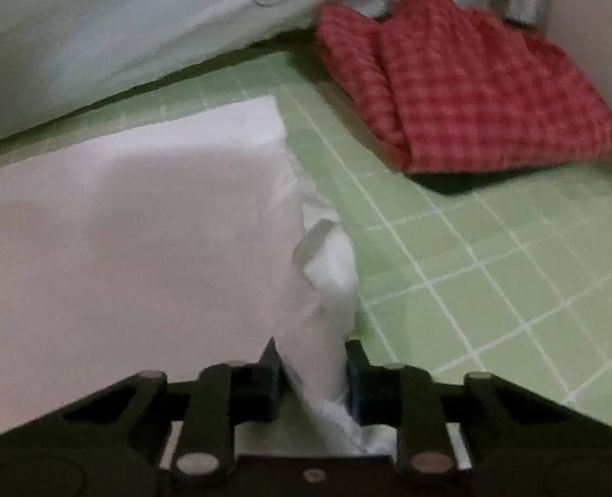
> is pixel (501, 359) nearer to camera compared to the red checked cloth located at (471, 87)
Yes
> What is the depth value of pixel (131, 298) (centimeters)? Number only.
16.6
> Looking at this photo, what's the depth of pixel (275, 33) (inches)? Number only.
12.9
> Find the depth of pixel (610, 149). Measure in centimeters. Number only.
25.0
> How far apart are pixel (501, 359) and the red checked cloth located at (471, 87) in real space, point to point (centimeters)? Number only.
18.1
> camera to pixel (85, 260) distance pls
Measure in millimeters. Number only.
178
